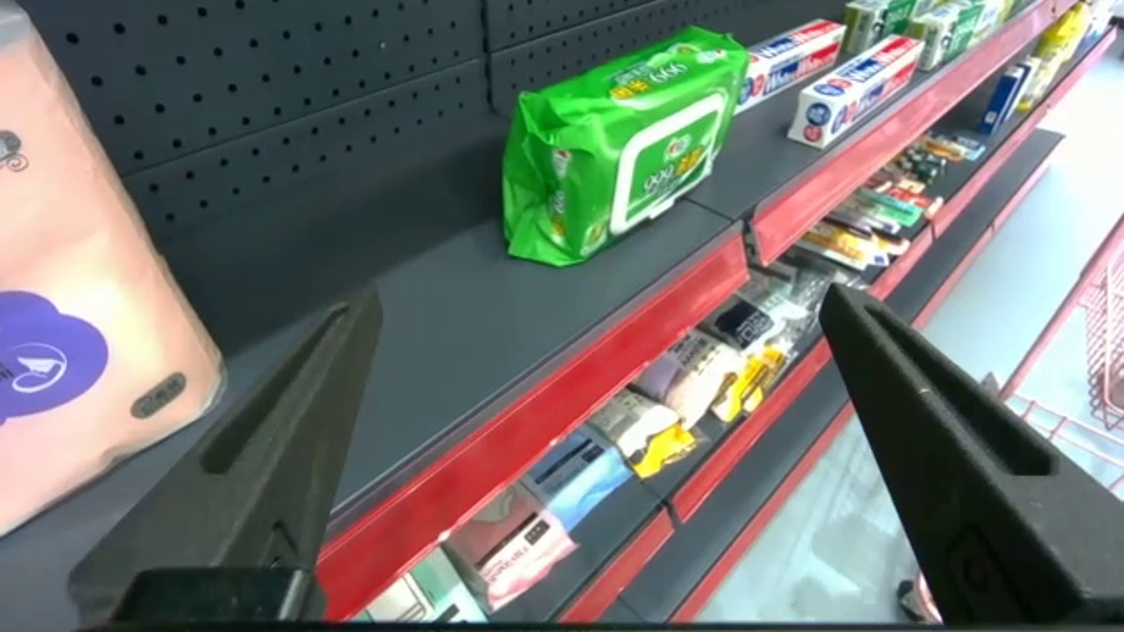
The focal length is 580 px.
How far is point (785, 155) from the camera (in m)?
0.507
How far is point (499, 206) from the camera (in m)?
0.466
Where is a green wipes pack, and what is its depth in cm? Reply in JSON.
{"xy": [615, 141], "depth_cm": 34.7}
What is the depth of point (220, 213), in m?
0.483
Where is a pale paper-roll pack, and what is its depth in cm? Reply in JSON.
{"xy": [71, 316], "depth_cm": 24.4}
